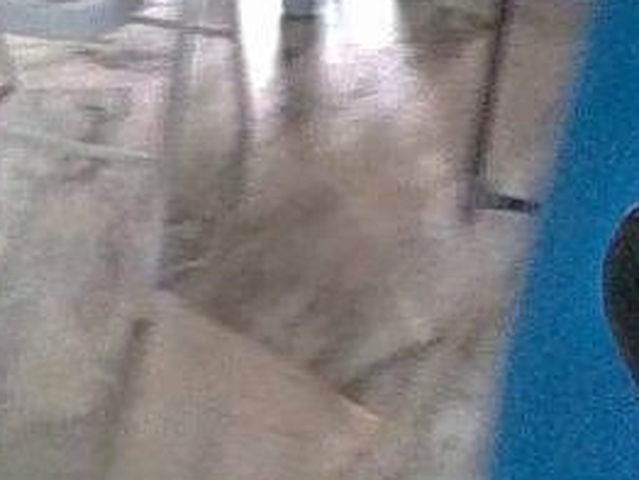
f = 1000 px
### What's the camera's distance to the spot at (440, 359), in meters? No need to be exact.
About 1.15 meters.

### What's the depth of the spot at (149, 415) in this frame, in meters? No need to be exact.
About 1.06 meters.

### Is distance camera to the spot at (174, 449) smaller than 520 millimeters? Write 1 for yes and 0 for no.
0

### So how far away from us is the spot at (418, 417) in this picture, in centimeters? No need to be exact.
About 109 centimeters.

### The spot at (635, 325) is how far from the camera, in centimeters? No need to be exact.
About 10 centimeters.

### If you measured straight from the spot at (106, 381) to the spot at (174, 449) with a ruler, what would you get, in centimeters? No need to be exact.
About 11 centimeters.

